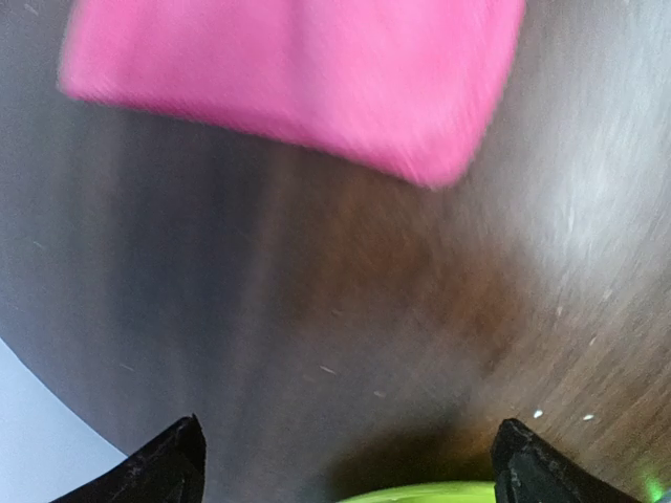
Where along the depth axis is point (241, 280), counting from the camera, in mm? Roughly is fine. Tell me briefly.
The range from the camera to point (241, 280) is 117 mm.
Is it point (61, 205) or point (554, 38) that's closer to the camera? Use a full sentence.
Point (61, 205) and point (554, 38) differ in depth, and the closer of them is point (554, 38).
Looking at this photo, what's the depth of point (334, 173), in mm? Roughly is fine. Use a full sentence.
The estimated depth of point (334, 173) from the camera is 97 mm.
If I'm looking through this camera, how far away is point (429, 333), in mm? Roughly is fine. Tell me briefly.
The camera depth at point (429, 333) is 107 mm.
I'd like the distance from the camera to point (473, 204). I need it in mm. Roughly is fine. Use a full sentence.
From the viewpoint of this photo, point (473, 204) is 90 mm away.
